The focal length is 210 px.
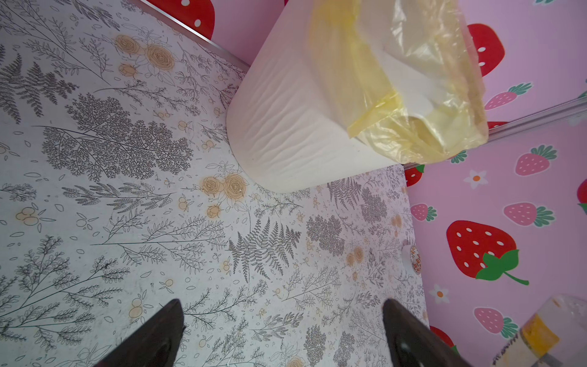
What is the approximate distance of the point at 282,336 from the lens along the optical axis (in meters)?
0.353

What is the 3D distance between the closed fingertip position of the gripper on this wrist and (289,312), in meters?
0.315

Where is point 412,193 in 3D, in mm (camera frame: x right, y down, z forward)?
(538, 3, 864)

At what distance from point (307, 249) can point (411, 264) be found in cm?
45.7

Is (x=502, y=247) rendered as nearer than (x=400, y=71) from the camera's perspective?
No

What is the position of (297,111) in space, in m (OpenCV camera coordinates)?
(0.013, -0.085, 0.229)

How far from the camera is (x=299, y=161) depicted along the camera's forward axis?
0.280 meters

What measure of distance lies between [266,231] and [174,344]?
0.291 metres

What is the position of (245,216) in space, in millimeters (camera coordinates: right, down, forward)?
(-68, 39, 358)

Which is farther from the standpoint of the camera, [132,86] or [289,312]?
[289,312]

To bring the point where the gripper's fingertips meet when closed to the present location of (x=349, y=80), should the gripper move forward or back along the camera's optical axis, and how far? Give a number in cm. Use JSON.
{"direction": "forward", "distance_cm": 7.4}

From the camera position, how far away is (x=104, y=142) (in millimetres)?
259

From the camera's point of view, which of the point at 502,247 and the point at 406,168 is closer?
the point at 502,247

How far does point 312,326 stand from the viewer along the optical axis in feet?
1.297

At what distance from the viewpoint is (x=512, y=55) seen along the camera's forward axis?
1.446 ft

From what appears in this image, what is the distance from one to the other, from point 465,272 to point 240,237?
788mm

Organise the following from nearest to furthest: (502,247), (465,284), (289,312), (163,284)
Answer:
(163,284) < (289,312) < (502,247) < (465,284)

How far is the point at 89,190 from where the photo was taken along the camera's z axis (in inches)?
9.48

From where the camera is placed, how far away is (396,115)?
170mm

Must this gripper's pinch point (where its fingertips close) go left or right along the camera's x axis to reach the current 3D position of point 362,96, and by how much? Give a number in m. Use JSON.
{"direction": "right", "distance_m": 0.064}

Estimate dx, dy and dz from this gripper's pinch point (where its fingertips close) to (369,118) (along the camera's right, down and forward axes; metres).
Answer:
(0.071, -0.108, 0.075)

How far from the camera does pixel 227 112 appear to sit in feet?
1.216

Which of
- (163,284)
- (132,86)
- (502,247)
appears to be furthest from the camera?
(502,247)

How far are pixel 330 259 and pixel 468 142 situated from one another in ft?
1.125

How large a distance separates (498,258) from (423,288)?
0.249m

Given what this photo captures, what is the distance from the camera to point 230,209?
1.124 ft

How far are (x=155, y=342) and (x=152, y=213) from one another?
0.243 metres
